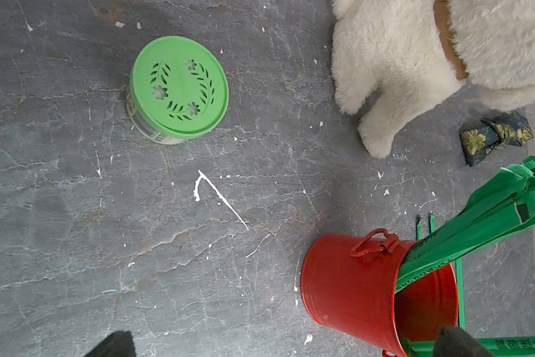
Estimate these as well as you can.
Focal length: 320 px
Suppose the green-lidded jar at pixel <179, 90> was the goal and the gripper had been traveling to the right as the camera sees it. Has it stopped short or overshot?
overshot
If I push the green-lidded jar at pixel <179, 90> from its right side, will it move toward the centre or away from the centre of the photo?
away from the centre
